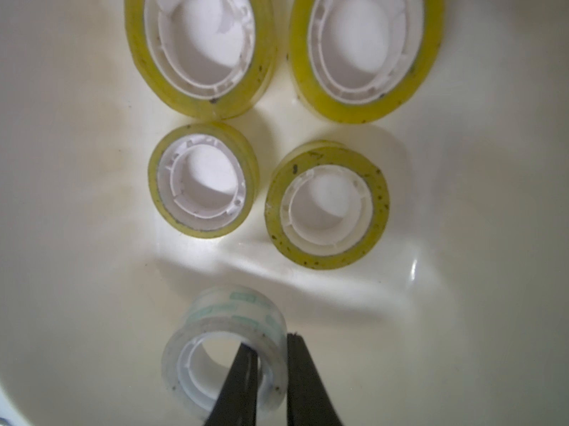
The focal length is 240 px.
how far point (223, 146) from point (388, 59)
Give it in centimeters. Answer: 6.8 centimetres
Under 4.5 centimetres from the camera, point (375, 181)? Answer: No
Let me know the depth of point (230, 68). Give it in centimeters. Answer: 9.4 centimetres
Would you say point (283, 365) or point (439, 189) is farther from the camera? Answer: Point (439, 189)
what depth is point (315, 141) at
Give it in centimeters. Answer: 10.3 centimetres
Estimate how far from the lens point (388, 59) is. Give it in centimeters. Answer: 9.1 centimetres
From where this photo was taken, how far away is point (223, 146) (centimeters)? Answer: 9.0 centimetres
